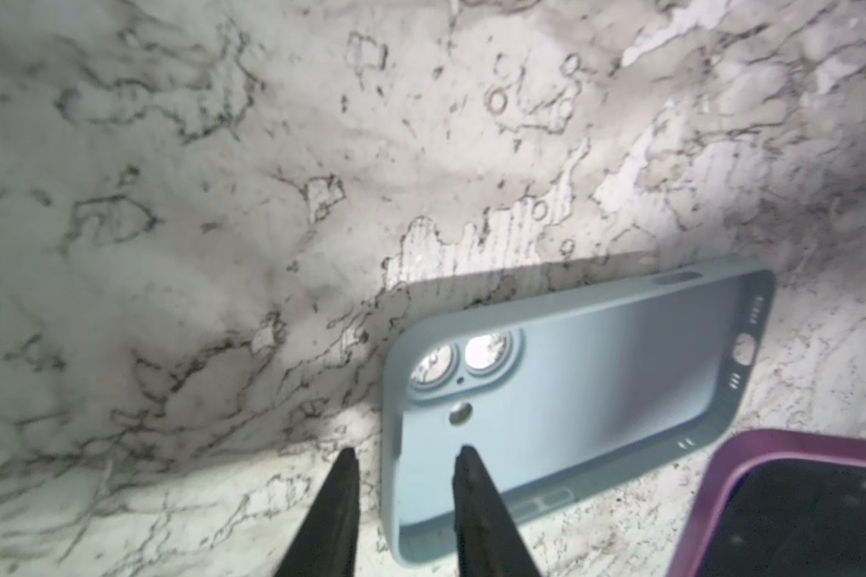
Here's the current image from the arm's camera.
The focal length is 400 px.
what's the forward distance to the phone case at pixel (559, 389) from the fingertips along the gripper's pointing direction
35 millimetres
Left or right of the claw is the phone case at pixel (559, 389)?
right
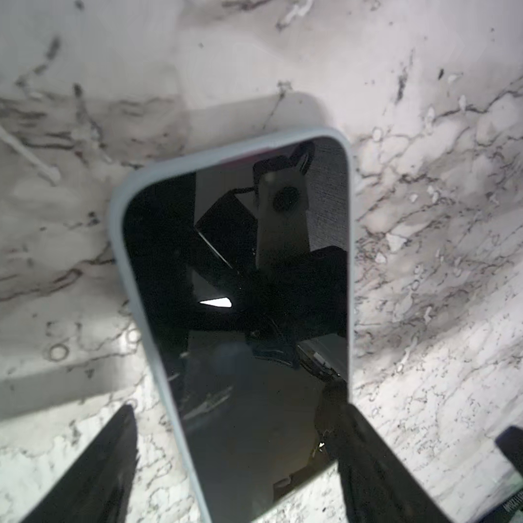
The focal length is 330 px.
what's the forward distance to the phone case at pixel (116, 238) from the fingertips along the gripper's pointing direction
10 millimetres
Left or right of the claw is the phone case at pixel (116, 238)?
left
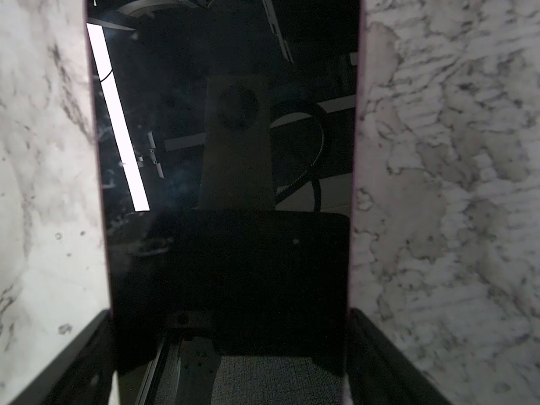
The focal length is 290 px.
what's the forward distance to the phone at pixel (223, 135) from the fingertips along the gripper's pointing direction
21 millimetres
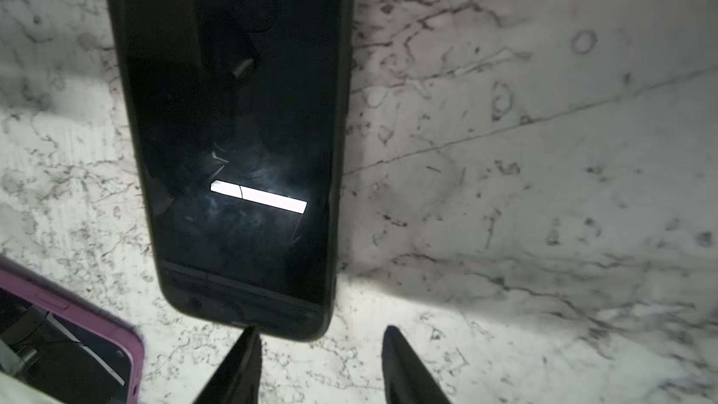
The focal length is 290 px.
what's the forward distance to the purple case at pixel (132, 356) from the fingertips along the gripper's pointing direction
31 millimetres
